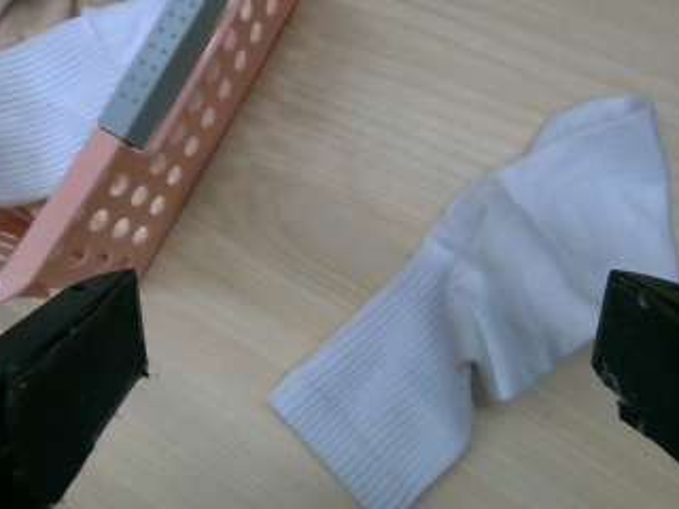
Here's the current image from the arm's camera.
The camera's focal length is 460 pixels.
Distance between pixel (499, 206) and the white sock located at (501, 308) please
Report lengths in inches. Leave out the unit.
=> 1.7
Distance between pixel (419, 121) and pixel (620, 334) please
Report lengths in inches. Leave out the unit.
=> 6.1
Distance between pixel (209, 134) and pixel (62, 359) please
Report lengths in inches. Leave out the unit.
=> 6.4
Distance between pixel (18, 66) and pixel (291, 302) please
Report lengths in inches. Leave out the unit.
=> 6.5
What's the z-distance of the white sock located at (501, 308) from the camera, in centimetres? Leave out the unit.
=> 19.2
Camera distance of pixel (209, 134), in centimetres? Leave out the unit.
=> 20.8
